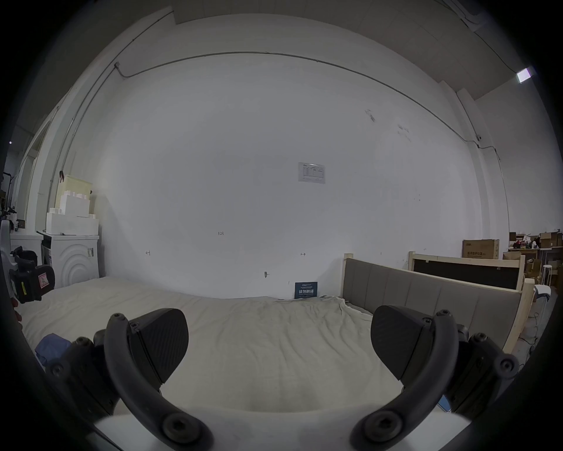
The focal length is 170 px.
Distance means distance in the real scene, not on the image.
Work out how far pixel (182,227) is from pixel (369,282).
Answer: Approximately 132.7 cm.
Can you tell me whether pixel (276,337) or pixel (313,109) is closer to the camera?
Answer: Pixel (276,337).
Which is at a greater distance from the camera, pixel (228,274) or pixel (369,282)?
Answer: The farther one is pixel (228,274).
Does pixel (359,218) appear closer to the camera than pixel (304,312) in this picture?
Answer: no
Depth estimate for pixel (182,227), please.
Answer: Its depth is about 112.3 cm.
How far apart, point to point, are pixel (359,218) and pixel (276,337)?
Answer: About 111.1 cm, straight-line.
